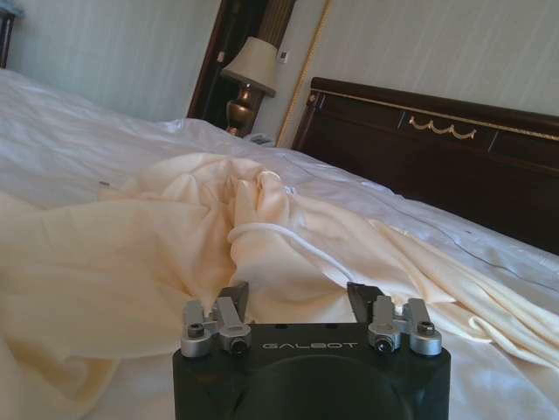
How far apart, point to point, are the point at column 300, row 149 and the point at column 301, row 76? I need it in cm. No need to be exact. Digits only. 57
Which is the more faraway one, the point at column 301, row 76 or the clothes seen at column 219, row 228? point at column 301, row 76
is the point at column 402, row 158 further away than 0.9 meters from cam Yes
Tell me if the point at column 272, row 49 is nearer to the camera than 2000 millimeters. No
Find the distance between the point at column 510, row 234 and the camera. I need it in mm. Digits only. 1459
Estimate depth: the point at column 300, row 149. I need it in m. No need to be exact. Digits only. 2.40
